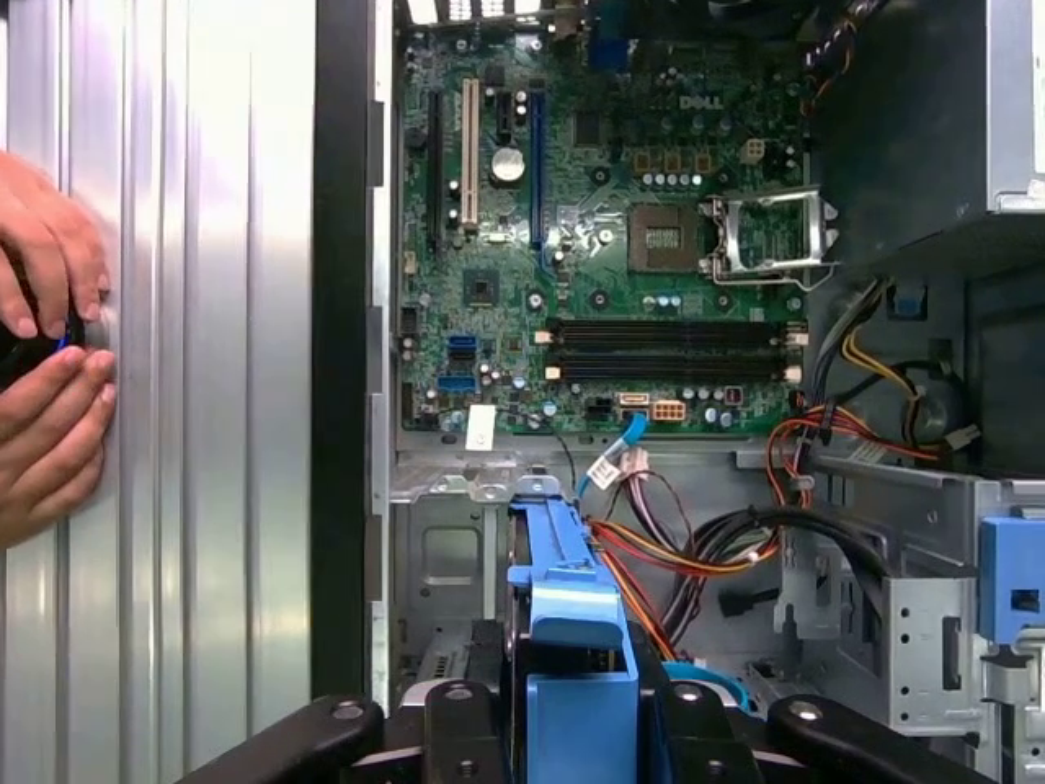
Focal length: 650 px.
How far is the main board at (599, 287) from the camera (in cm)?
39.5
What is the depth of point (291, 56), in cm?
40.4
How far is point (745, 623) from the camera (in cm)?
40.5
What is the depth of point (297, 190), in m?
0.404
